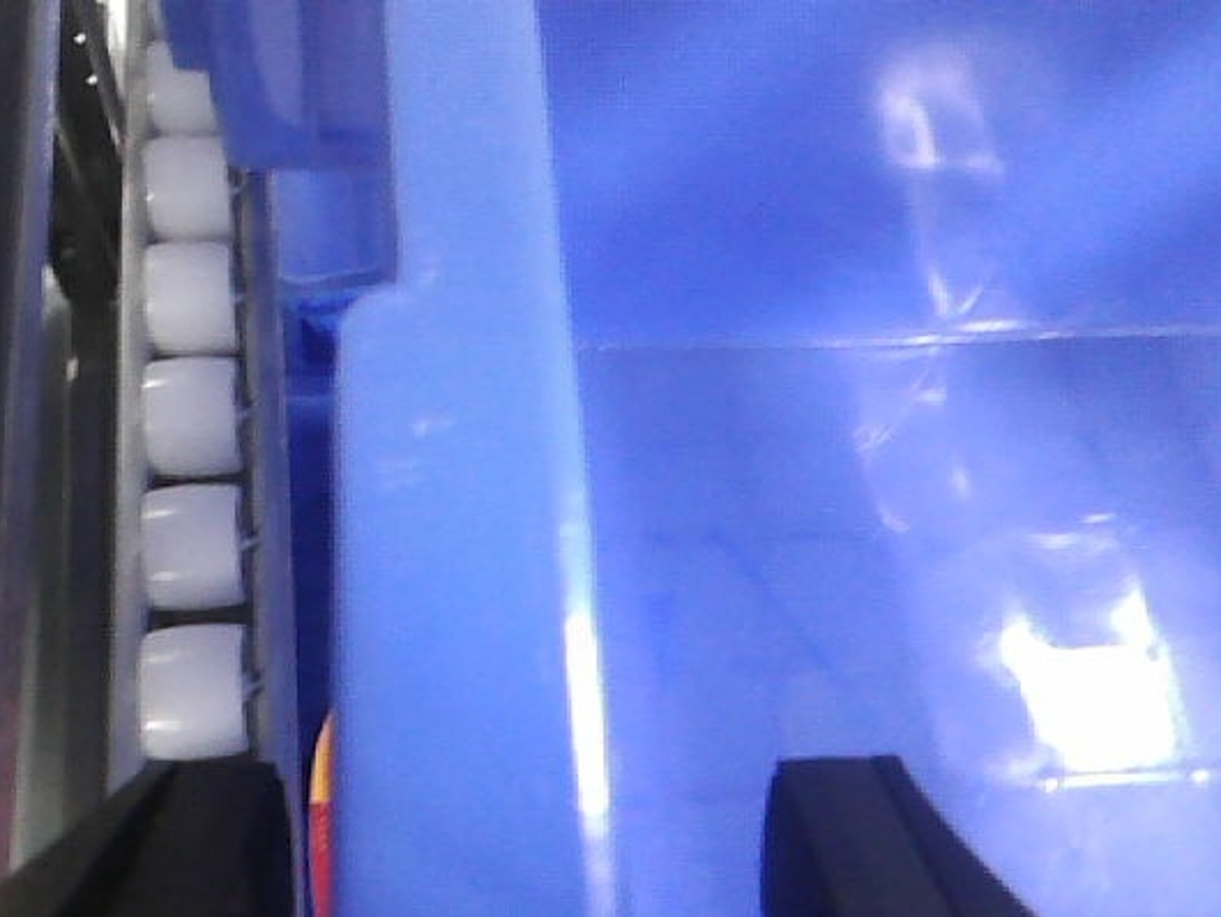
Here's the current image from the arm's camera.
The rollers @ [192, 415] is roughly 0.023m across.
